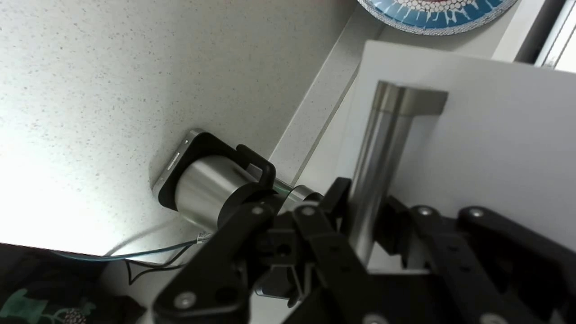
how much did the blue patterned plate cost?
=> can't tell from the photo
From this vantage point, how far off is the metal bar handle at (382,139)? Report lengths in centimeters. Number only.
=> 13.0
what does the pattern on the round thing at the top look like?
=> it's blue with a white branching design and a bit of red.
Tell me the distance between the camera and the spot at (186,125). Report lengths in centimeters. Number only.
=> 67.1
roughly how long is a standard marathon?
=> about 42 km
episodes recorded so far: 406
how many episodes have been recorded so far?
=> 406 episodes have been recorded so far.
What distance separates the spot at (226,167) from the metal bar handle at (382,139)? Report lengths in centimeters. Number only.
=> 55.4
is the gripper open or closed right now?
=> closed around the metal bar
